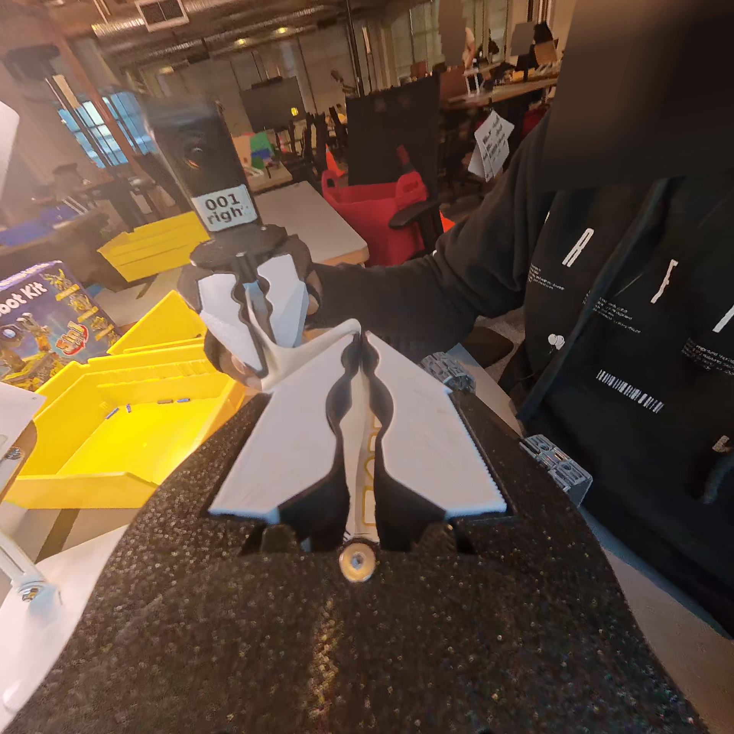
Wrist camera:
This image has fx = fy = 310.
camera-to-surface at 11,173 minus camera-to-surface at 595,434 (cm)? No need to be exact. 19 centimeters
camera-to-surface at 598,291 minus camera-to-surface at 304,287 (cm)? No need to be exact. 6 centimeters
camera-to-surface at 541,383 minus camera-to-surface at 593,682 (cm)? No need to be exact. 26 centimeters
